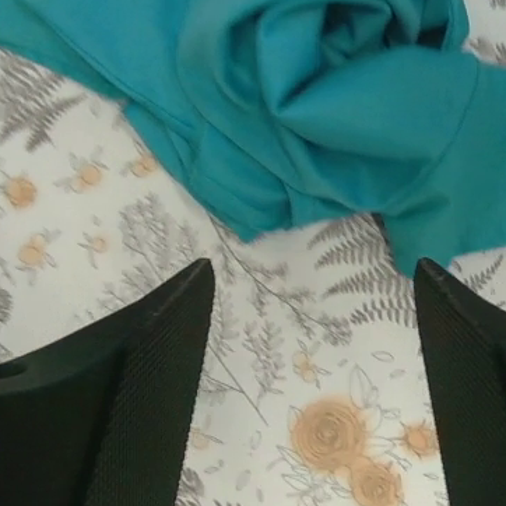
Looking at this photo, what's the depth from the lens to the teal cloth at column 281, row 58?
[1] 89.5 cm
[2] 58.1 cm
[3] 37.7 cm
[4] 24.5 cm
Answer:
4
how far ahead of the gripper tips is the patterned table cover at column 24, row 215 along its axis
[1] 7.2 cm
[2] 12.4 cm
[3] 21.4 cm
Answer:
2
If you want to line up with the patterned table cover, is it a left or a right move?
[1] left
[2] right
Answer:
1
